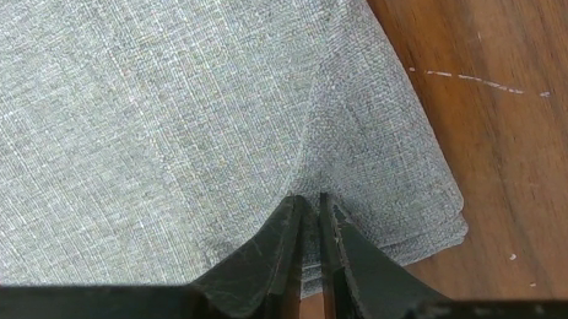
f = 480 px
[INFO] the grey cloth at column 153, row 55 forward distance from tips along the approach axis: 0.032 m
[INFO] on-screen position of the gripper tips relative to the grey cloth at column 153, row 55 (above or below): Below
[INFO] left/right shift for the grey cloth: Left by 0.047 m
